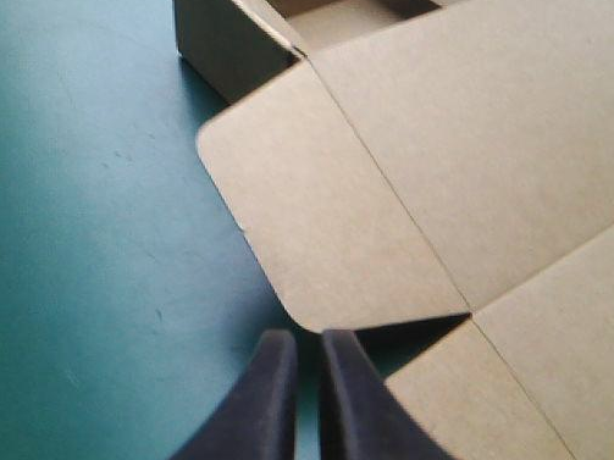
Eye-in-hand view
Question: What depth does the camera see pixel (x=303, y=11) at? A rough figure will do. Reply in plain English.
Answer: The range from the camera to pixel (x=303, y=11) is 50 centimetres.

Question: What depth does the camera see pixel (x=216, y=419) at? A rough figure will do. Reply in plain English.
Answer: The range from the camera to pixel (x=216, y=419) is 8 centimetres.

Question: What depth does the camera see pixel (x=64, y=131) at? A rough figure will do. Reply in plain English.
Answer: The range from the camera to pixel (x=64, y=131) is 42 centimetres.

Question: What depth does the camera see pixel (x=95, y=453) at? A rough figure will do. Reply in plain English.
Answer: The range from the camera to pixel (x=95, y=453) is 29 centimetres.

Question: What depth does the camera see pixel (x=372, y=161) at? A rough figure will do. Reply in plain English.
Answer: The range from the camera to pixel (x=372, y=161) is 28 centimetres.

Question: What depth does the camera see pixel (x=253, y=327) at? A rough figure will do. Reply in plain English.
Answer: The range from the camera to pixel (x=253, y=327) is 33 centimetres.

